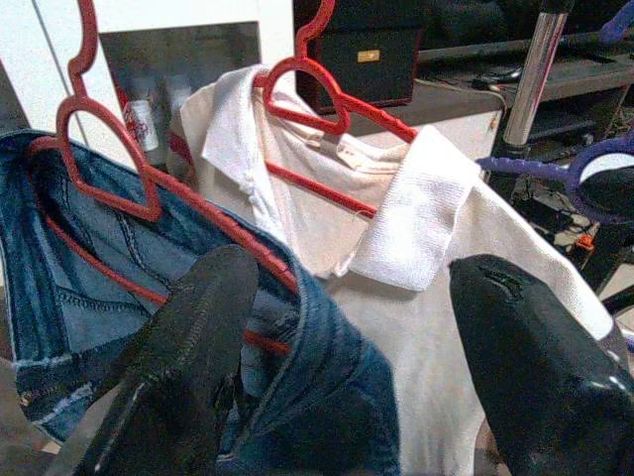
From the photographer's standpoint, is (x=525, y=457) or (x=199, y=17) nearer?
(x=525, y=457)

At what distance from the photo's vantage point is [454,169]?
9.49 inches

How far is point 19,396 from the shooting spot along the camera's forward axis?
285 mm

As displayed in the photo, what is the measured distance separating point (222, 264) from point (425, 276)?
0.624 ft

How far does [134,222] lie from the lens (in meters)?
0.261

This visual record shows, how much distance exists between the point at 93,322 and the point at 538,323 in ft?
1.087

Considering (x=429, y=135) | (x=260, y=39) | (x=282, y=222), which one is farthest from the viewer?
(x=260, y=39)

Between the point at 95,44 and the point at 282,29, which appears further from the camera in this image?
the point at 282,29

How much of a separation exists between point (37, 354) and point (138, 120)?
1.948 feet

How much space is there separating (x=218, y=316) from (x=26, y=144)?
271 mm

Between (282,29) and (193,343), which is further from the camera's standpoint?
(282,29)

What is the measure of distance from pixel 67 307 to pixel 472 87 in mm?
1047

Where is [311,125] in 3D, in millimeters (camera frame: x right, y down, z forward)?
(-7, -76, 276)

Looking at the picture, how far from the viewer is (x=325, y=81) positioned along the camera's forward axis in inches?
10.00

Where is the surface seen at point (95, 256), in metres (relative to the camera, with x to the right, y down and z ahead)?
(-0.165, 0.014, 0.294)

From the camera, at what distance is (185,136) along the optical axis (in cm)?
31.5

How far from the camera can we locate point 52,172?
274 mm

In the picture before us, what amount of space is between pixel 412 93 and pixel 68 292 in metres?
0.944

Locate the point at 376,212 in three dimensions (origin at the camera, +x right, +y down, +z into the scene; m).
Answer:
(0.036, -0.016, 0.261)

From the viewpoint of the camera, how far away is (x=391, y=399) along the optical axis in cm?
23.1

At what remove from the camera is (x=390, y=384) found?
8.82 inches

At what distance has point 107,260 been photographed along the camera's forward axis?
28.9 centimetres

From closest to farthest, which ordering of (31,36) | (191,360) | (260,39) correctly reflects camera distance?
(191,360) → (31,36) → (260,39)
